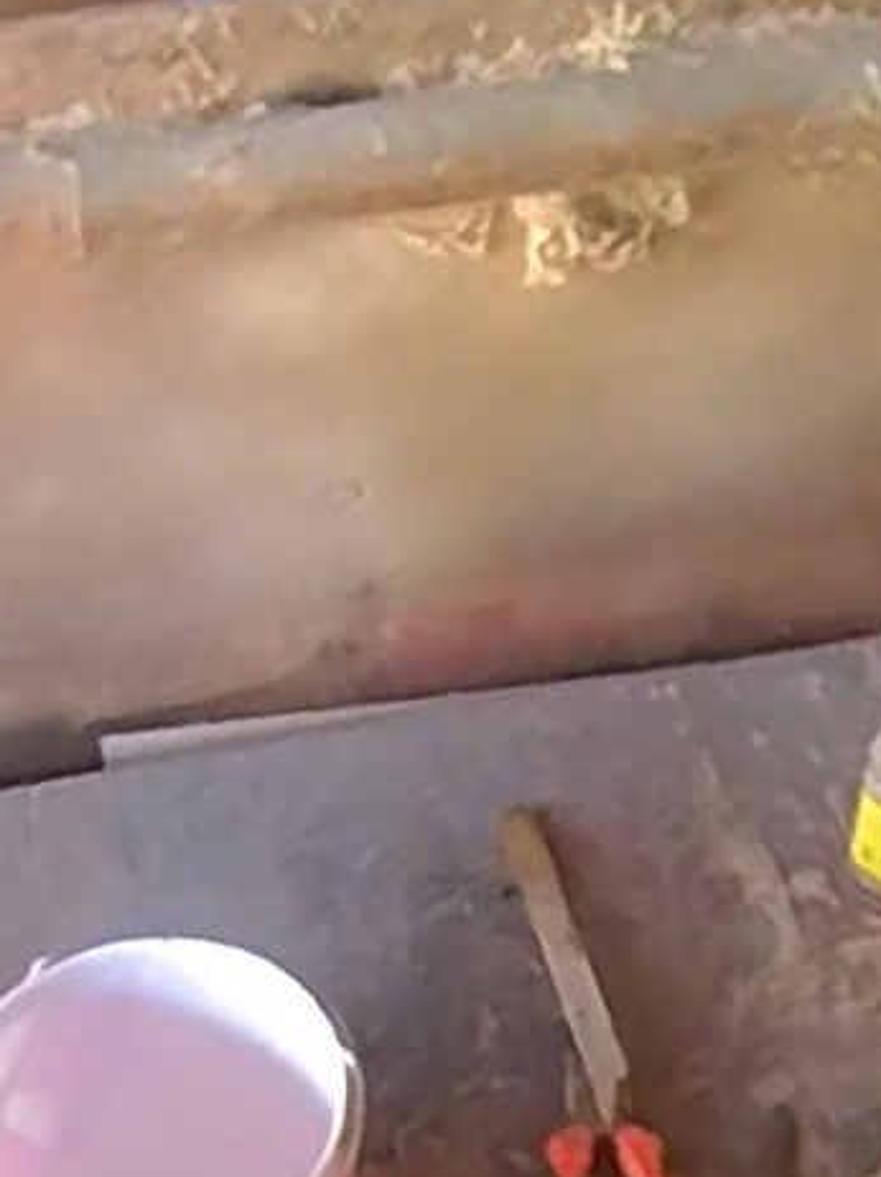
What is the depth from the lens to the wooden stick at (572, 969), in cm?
104.0
